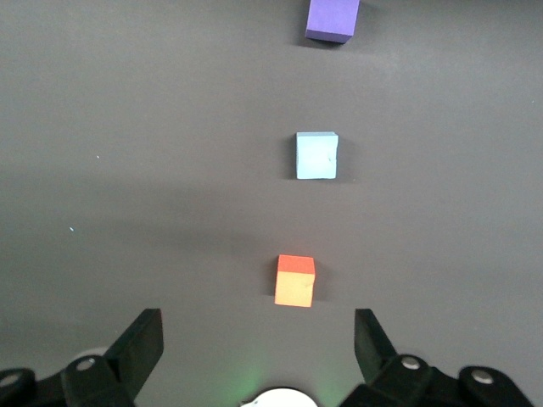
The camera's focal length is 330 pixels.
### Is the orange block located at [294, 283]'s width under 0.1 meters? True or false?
True.

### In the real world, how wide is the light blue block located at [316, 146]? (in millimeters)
Probably around 56 millimeters.

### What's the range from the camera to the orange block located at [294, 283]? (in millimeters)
It's 536 millimeters away.

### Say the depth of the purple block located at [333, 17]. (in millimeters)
It's roughly 421 millimeters from the lens.

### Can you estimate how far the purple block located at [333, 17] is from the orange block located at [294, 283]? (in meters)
Roughly 0.391 meters.

